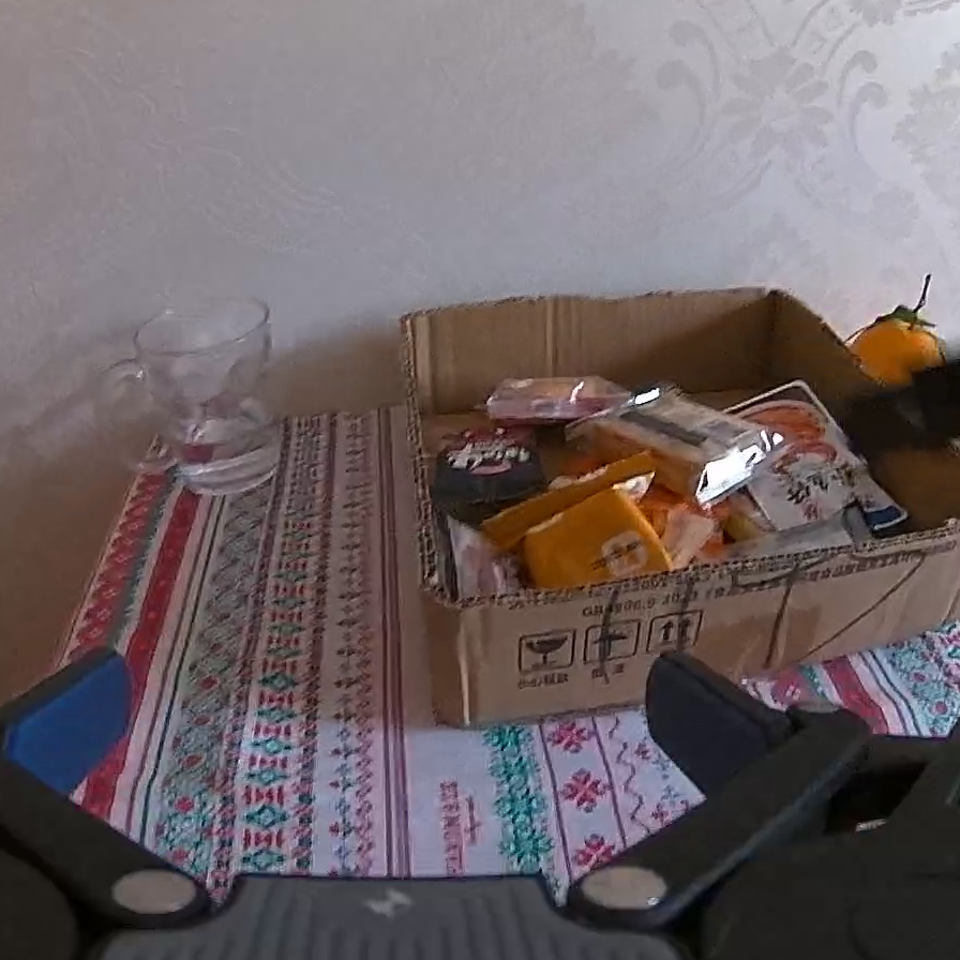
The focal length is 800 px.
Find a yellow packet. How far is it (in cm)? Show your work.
Location: (602, 539)
Endpoints: (523, 548), (653, 527)
Apparent size = sqrt((653 - 523)**2 + (548 - 527)**2) = 132 px
True size ~ 5.2 cm
Depth = focal length * true size / apparent size = 800 * 5.2 / 132 = 31.5 cm
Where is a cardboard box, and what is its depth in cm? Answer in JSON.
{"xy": [525, 655], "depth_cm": 27.2}
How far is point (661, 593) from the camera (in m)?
0.259
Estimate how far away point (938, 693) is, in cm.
26.9
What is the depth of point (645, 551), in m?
0.285
